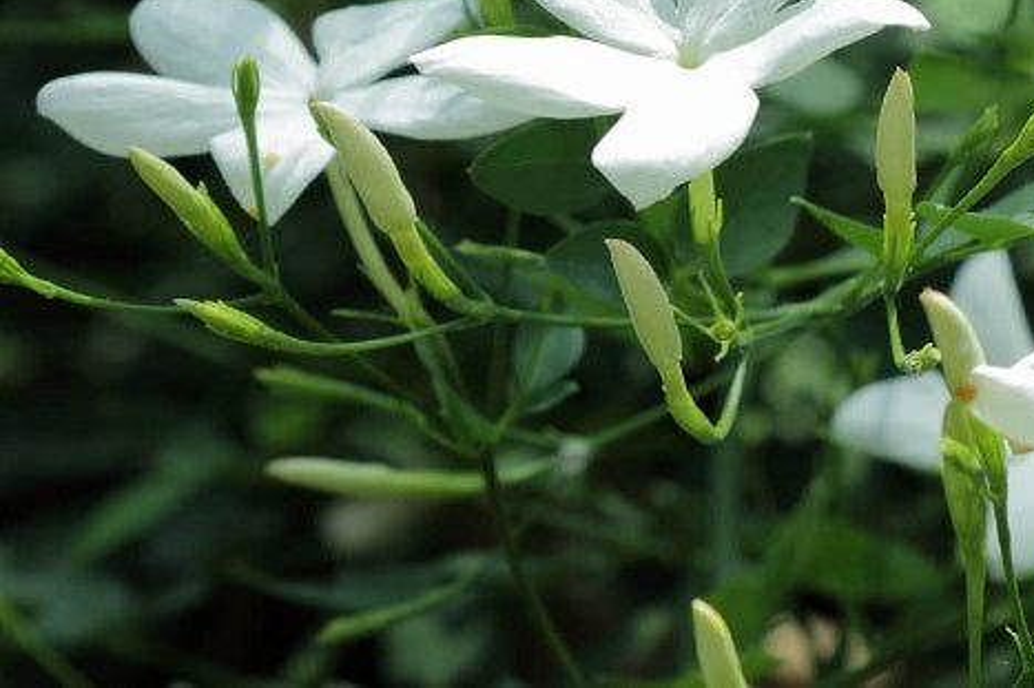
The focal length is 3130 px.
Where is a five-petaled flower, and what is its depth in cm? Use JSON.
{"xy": [663, 27], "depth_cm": 25.3}
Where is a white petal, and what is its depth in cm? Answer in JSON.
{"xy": [545, 74], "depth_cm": 23.8}
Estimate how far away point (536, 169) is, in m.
0.267
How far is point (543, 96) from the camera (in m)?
0.237
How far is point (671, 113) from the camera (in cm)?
23.7
